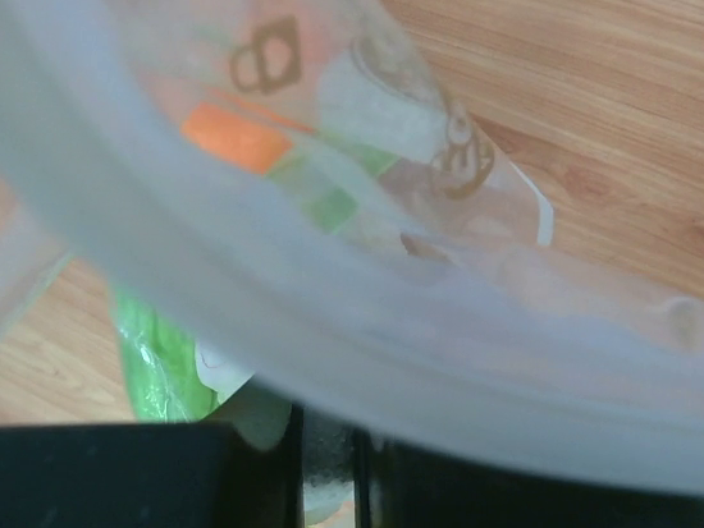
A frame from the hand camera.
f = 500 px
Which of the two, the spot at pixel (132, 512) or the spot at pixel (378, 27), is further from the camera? The spot at pixel (378, 27).
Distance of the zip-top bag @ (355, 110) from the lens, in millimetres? 224mm.
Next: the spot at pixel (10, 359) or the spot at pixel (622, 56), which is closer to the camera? The spot at pixel (622, 56).
